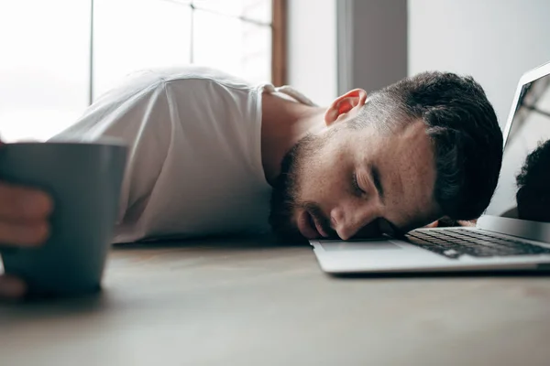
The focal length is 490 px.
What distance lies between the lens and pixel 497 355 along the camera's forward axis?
0.88 feet

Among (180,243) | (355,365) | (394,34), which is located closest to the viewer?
(355,365)

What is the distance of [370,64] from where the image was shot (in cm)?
179

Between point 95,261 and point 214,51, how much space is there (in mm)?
1489

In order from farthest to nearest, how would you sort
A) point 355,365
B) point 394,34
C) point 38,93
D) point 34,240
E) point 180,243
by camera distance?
point 394,34
point 38,93
point 180,243
point 34,240
point 355,365

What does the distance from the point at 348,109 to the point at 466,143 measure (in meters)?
0.30

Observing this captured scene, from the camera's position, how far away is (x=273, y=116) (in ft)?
3.41

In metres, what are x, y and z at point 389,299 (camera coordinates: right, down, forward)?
(0.09, 0.09, 0.40)

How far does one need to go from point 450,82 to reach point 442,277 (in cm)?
50

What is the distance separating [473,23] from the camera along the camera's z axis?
144cm

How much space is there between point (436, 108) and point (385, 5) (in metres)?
1.12

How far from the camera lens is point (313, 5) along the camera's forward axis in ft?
6.05

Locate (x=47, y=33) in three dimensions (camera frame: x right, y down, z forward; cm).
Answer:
(-63, -41, 136)

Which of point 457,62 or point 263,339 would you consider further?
point 457,62

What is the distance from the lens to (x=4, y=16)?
1287mm

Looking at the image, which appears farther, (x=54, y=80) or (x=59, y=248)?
(x=54, y=80)

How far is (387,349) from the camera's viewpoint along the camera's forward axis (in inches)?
11.0

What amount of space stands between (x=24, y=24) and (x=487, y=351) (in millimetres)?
1408

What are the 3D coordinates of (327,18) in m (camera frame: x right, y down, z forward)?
(0.19, -0.60, 1.80)

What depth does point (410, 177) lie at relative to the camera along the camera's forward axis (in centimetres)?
76

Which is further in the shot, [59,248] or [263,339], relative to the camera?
[59,248]

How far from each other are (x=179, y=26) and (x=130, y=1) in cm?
18

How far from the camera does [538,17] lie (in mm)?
1190
